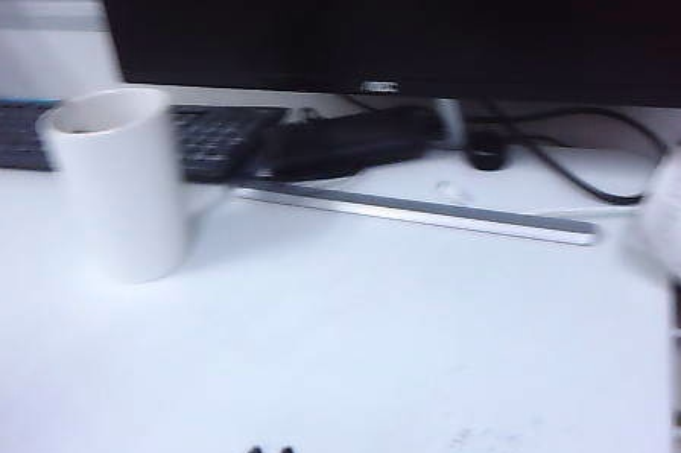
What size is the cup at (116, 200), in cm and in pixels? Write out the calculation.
True size ~ 14.1 cm
Endpoints: (100, 92), (129, 281)
Apparent size = sqrt((129 - 100)**2 + (281 - 92)**2) = 191 px
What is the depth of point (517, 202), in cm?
54.7
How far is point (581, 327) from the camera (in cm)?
41.5
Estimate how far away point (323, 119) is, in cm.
64.9
